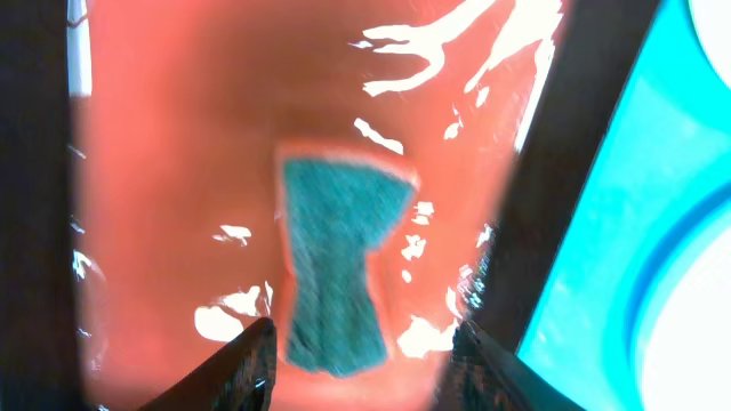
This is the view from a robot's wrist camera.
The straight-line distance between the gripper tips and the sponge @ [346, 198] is 5.0cm.
